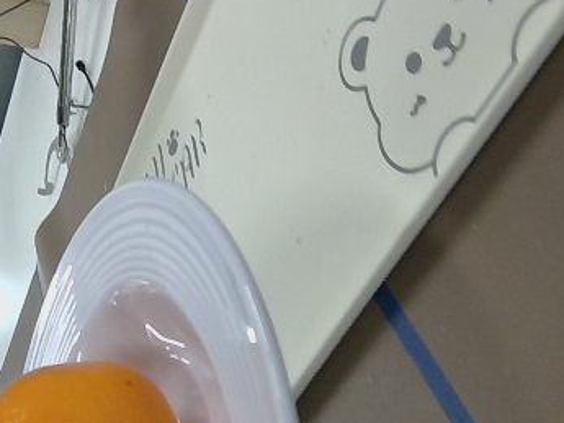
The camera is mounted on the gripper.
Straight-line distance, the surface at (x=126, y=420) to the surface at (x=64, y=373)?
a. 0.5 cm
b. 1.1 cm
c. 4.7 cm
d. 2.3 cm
d
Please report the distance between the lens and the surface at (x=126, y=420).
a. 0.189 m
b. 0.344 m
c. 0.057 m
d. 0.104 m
a
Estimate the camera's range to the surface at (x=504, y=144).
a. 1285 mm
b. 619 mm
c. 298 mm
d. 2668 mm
c
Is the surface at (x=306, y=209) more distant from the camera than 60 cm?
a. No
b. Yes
a
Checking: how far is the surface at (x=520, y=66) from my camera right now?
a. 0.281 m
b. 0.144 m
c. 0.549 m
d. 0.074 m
a
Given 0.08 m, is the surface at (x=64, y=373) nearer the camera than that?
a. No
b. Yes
a
